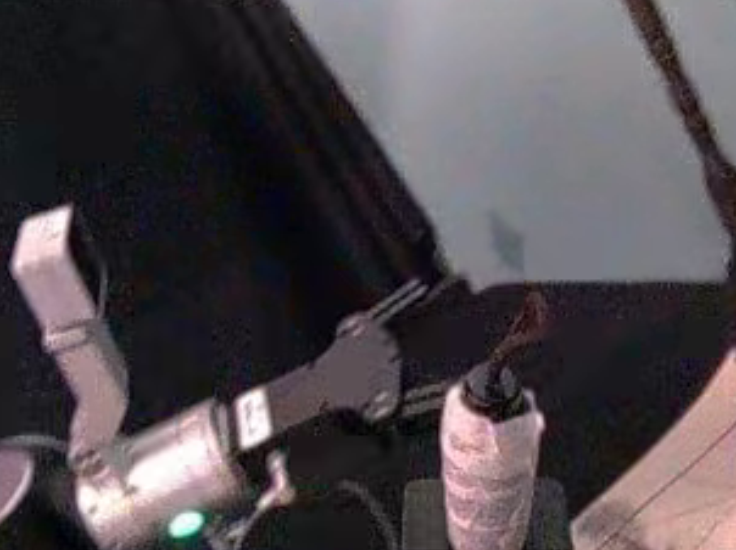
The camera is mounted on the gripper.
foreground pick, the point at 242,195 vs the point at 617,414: the point at 617,414
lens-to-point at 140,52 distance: 106 cm
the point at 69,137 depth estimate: 103 cm
